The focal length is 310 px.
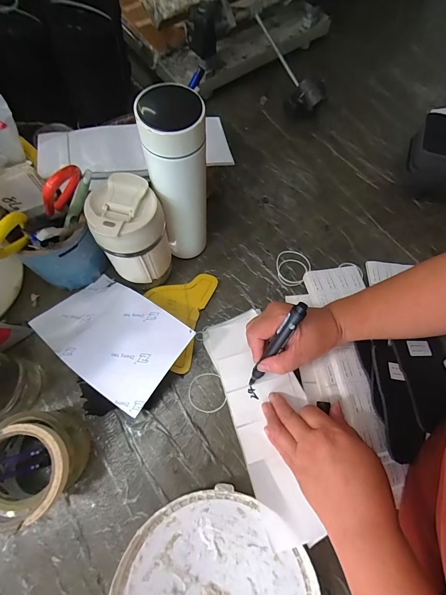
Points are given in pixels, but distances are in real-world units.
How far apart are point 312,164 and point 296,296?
25.9 centimetres

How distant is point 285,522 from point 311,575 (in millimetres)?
55

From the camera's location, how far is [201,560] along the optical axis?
33.7cm

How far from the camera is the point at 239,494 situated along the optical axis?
0.349 meters

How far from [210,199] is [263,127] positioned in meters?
0.200

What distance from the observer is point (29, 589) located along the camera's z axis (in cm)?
32.4

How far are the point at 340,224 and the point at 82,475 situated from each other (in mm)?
512

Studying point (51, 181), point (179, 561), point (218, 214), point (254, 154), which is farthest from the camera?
point (254, 154)

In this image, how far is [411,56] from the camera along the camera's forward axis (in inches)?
26.37

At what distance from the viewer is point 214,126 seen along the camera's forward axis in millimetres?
455

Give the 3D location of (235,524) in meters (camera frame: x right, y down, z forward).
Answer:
(0.014, 0.258, 0.347)

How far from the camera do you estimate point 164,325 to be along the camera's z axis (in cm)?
36.7

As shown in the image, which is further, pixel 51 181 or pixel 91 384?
pixel 91 384

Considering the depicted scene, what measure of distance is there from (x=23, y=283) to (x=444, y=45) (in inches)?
39.23

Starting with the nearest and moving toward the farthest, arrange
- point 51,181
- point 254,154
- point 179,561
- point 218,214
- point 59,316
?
point 51,181
point 179,561
point 59,316
point 218,214
point 254,154

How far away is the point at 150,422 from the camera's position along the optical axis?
38.8 cm

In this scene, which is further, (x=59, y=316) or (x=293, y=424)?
(x=59, y=316)

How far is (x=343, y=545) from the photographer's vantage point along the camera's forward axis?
26.7cm

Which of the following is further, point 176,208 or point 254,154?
point 254,154

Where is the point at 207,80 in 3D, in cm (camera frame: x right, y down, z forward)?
(-2.7, -38.9, 54.7)

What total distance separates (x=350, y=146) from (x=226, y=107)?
240mm

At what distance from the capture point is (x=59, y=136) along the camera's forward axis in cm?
41.2

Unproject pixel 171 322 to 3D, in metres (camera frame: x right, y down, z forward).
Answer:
(-0.062, 0.030, 0.368)
